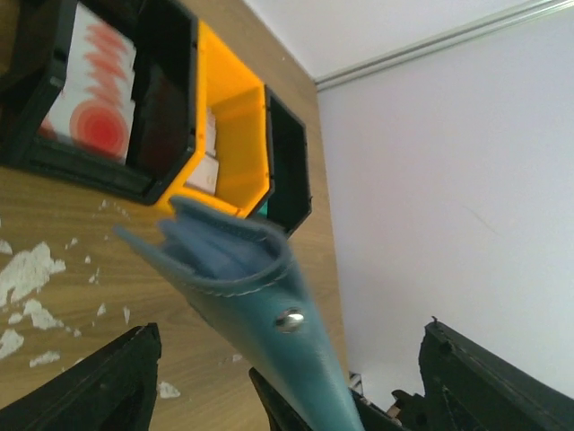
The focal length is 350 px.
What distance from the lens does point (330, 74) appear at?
89.1 centimetres

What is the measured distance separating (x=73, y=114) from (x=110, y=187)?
0.212 feet

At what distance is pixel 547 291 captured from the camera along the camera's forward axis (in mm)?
653

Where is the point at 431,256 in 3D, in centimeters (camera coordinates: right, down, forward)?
(31.3, 7.9, 75.2)

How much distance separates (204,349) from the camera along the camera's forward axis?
0.381 meters

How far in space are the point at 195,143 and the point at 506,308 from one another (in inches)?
26.67

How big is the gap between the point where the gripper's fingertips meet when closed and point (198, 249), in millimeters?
36

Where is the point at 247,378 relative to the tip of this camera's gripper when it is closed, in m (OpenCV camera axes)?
(-0.049, 0.164, 0.342)

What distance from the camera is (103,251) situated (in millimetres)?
292

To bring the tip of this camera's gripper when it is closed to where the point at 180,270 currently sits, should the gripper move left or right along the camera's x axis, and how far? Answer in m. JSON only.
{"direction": "left", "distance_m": 0.026}

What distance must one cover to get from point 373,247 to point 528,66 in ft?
1.596

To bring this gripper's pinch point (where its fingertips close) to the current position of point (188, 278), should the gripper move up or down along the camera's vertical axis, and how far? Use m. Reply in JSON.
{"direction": "up", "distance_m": 0.020}

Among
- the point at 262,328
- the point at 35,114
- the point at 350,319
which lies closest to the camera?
the point at 262,328

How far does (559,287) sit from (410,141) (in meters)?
0.409

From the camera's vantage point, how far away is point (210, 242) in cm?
9.7

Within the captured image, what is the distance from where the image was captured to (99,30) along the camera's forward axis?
0.999 ft

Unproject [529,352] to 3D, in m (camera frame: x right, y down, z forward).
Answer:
(0.460, 0.251, 0.656)

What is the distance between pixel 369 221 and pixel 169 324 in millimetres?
577

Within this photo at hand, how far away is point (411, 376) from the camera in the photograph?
2.464 ft

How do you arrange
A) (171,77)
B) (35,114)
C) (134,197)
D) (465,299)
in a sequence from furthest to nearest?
(465,299), (171,77), (134,197), (35,114)

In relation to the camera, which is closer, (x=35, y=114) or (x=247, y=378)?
(x=35, y=114)

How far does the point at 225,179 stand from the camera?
1.382ft

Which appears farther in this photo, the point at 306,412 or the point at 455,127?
the point at 455,127

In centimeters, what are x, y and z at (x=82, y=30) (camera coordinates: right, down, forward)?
(-17.0, -15.8, 29.0)

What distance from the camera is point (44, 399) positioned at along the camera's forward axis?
0.195 ft

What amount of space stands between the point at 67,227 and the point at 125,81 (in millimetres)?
145

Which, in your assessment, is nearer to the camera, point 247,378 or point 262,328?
point 262,328
